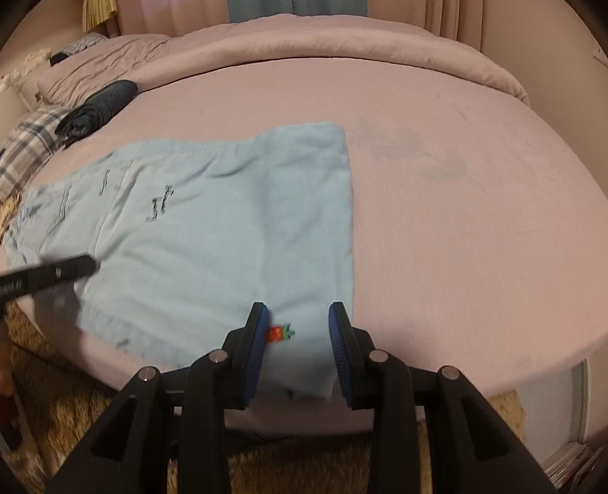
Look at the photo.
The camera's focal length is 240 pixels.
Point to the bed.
(477, 229)
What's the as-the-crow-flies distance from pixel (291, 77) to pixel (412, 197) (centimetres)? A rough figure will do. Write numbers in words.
Thirty-five centimetres
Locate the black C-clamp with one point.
Not in frame
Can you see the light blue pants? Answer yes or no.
Yes
